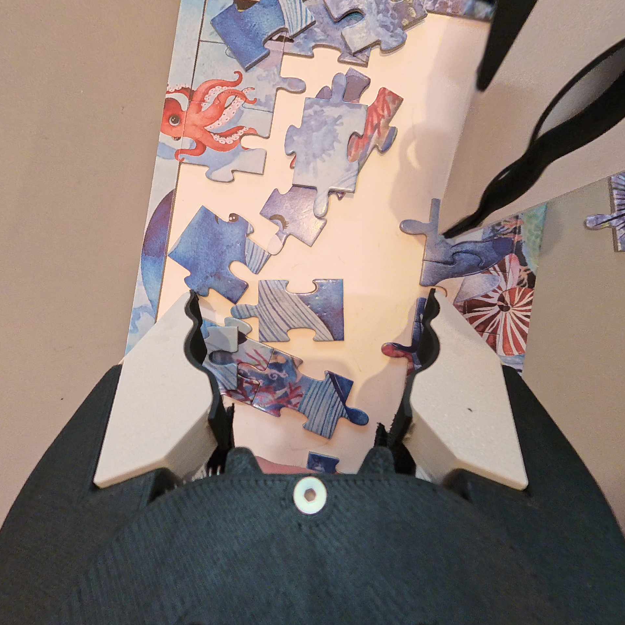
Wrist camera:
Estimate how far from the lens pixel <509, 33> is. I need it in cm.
Roughly 6.8 centimeters from the viewpoint.
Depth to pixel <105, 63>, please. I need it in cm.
14.5 centimeters or so.
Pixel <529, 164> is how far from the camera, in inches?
Looks like 3.9 inches.
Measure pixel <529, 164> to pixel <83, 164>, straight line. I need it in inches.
About 8.4 inches, straight-line.
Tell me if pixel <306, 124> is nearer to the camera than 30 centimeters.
yes
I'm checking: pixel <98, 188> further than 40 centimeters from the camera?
no
